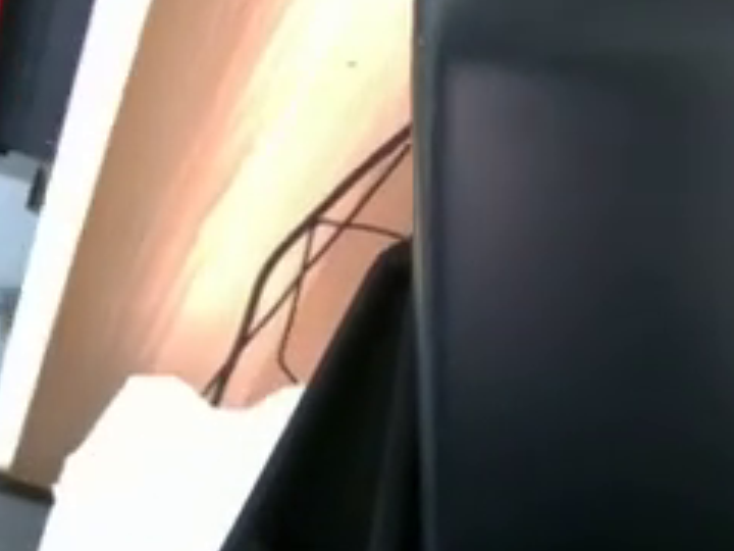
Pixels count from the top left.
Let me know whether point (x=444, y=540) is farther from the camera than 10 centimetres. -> No.
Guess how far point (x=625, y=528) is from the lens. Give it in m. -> About 0.071 metres.
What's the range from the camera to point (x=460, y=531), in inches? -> About 2.9 inches.
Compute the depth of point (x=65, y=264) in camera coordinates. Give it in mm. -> About 547 millimetres.
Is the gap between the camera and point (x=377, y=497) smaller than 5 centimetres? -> No.
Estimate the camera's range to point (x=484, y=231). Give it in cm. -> About 6.5 centimetres.
